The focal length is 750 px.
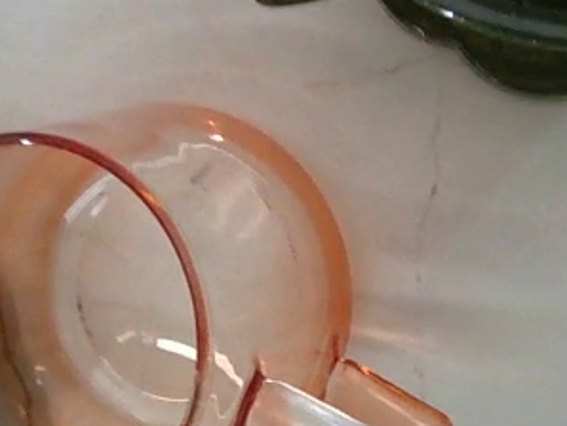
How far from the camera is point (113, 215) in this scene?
22.2cm

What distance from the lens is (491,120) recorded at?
19.8cm

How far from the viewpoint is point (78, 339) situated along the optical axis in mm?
225

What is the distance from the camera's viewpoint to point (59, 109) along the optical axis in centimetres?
22.6

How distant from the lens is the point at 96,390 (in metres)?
0.223

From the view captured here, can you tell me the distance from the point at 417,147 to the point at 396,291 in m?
0.039

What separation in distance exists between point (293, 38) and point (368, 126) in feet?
0.106

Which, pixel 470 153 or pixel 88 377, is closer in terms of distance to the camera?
pixel 470 153

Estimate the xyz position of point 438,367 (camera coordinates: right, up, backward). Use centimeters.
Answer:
(4.0, -4.1, -20.1)

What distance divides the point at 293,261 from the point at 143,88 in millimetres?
68

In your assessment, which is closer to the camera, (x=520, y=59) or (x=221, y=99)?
(x=520, y=59)

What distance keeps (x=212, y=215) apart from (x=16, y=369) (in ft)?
0.243

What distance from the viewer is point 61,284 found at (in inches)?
8.86

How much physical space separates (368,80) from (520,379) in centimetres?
8.7

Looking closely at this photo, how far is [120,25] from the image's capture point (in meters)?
0.222

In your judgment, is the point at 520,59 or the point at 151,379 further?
the point at 151,379

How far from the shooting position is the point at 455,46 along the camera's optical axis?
19.6 cm

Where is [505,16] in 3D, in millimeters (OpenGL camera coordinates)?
(34, 30, -119)

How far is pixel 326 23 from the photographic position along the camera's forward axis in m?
0.208

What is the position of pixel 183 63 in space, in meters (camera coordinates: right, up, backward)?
(-0.030, 0.044, -0.217)
